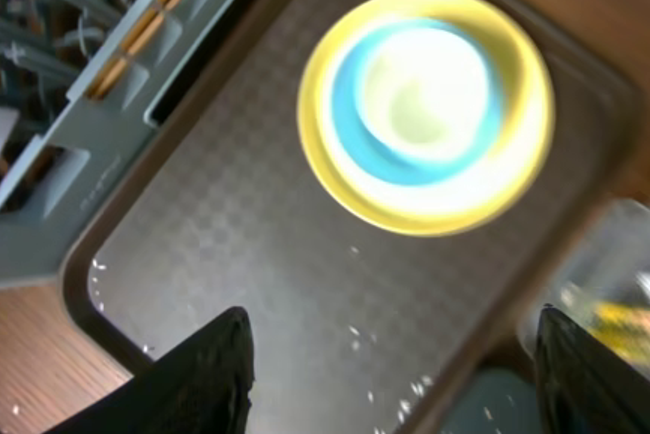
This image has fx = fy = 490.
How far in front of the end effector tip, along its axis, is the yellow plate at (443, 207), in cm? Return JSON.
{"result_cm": 25.4}

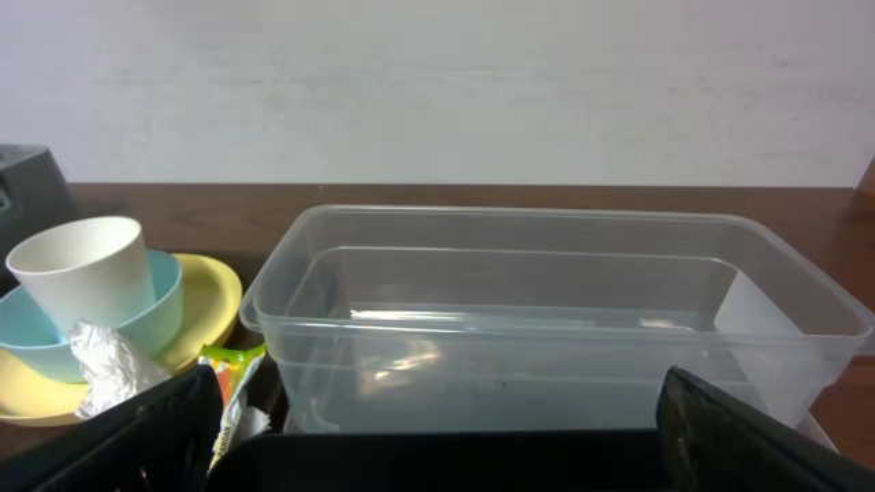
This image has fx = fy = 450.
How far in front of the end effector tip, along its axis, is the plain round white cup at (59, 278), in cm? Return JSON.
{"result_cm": 16.7}

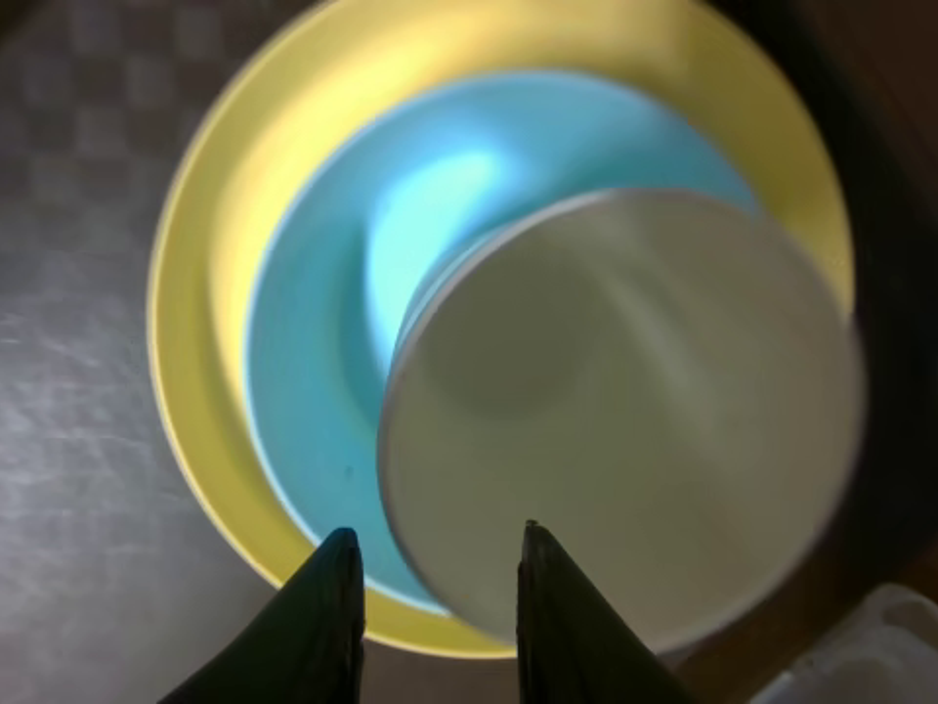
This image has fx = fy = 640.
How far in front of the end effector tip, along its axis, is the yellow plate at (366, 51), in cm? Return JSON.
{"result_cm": 10.5}

